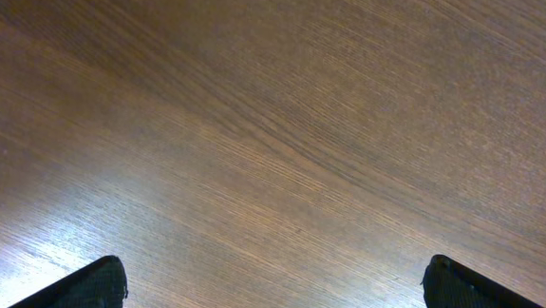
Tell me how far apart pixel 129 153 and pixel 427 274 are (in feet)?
0.885

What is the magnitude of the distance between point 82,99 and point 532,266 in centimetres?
45.2

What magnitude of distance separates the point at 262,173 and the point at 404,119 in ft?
0.448

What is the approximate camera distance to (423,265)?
0.953 feet

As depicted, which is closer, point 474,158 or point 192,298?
point 474,158

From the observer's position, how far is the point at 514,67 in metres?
0.264

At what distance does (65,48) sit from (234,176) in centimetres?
19.0

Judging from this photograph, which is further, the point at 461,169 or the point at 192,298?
the point at 192,298

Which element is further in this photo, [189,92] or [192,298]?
[192,298]

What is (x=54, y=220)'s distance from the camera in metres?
0.301

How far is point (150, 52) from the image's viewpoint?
277 millimetres

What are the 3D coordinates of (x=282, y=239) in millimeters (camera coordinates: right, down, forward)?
(9, 81, 293)

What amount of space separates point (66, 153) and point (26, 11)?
128 mm

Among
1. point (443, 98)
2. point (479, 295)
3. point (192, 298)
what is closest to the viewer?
point (479, 295)

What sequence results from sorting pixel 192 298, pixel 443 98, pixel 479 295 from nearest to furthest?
1. pixel 479 295
2. pixel 443 98
3. pixel 192 298

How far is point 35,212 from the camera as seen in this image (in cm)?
30.1

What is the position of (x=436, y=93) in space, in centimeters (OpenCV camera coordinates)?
(14.4, -5.3, 27.0)

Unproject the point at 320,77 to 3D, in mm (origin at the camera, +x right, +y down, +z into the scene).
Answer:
(42, -67, 273)

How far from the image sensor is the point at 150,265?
0.303 metres

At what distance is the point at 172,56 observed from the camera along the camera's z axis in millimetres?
276

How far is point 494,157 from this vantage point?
0.275m

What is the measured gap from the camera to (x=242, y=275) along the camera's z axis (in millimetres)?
300

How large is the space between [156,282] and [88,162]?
0.440ft
